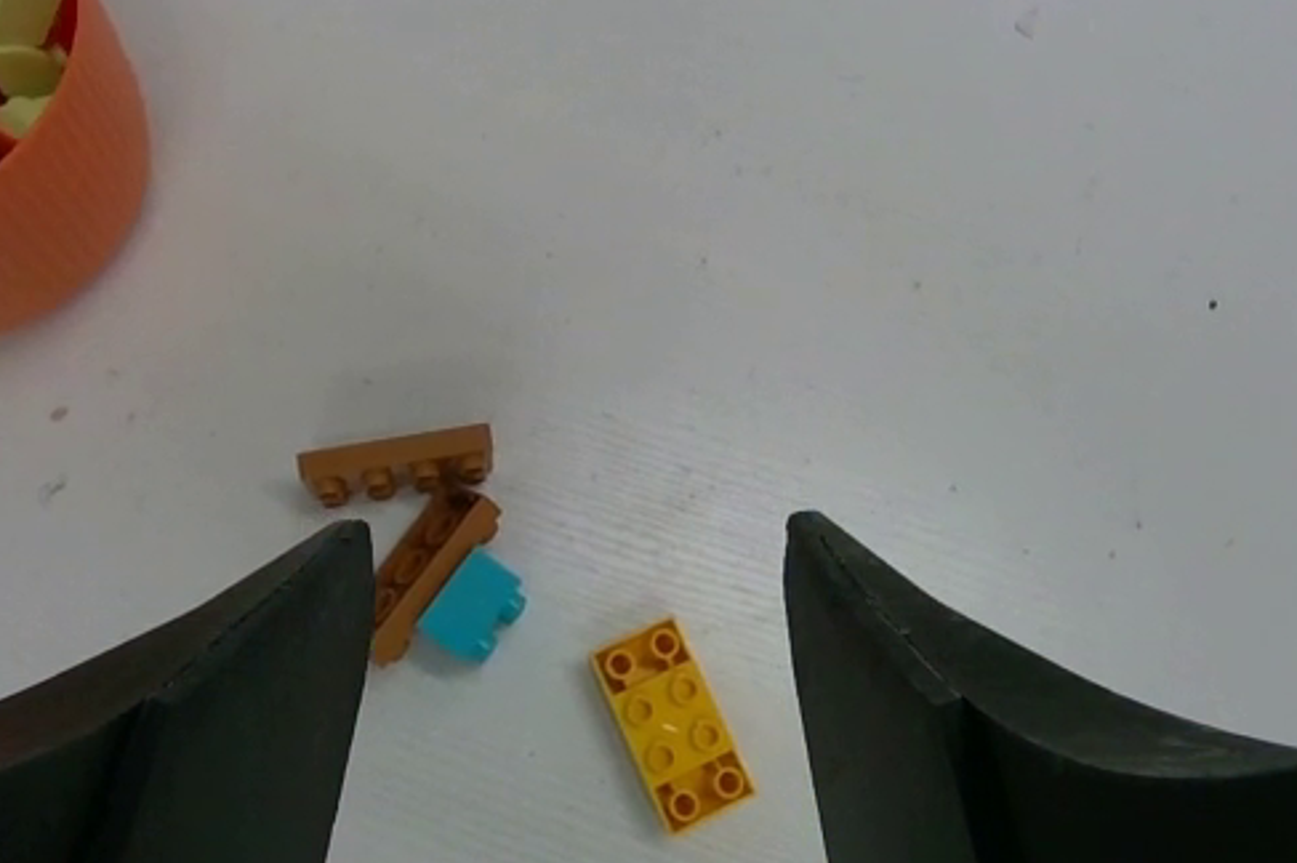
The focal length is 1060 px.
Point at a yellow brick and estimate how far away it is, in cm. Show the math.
Position in the image: (672, 725)
Edges: (631, 637), (711, 814)
Apparent size = sqrt((711 - 631)^2 + (814 - 637)^2) = 194 px
Real size: about 6.1 cm
Depth = focal length * real size / apparent size = 1060 * 6.1 / 194 = 33.3 cm
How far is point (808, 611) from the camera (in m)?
0.128
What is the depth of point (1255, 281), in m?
0.439
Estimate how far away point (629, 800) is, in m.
0.349
